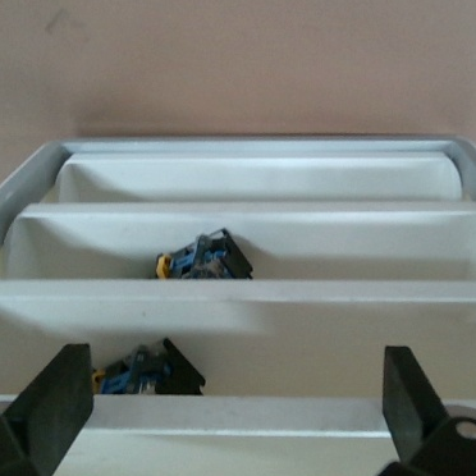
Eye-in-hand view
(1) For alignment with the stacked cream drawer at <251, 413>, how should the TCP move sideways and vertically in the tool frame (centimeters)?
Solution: right by 0.5 cm; down by 0.8 cm
